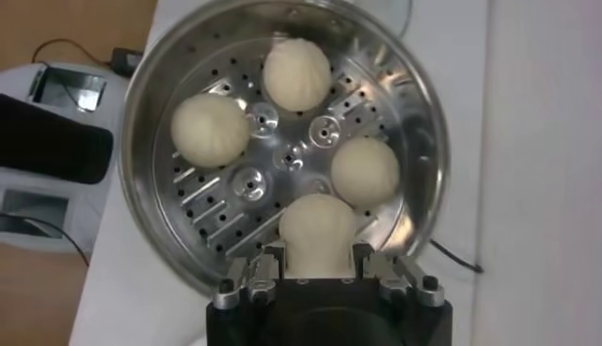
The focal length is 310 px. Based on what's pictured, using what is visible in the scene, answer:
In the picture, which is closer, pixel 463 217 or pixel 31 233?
pixel 463 217

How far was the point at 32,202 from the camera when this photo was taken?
0.886 m

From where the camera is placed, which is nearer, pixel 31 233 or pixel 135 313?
pixel 135 313

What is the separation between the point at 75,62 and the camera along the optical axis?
1.169 meters

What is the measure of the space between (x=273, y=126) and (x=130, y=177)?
152 millimetres

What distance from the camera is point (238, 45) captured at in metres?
0.346

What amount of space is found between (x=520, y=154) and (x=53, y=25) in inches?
61.63

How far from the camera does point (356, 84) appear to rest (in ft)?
1.164

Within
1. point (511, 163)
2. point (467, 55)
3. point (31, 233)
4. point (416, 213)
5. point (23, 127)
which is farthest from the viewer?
point (31, 233)

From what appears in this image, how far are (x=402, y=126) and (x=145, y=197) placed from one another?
26.7 cm

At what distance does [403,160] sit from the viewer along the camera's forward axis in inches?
13.13

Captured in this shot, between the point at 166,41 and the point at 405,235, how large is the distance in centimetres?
28.6

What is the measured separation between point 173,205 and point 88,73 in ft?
3.060

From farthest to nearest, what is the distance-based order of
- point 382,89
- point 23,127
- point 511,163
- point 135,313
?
1. point 23,127
2. point 511,163
3. point 135,313
4. point 382,89

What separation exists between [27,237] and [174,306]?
730 mm

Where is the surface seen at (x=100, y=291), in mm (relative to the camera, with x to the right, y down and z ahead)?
(-285, 159, 430)

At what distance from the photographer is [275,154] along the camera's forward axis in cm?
33.9

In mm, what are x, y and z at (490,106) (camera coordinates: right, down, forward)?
(342, -132, 562)

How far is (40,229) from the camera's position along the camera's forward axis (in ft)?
2.852

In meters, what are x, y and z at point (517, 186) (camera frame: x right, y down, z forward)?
(0.337, 0.012, 0.482)

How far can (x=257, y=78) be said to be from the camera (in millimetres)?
351

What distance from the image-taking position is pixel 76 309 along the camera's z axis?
1058mm
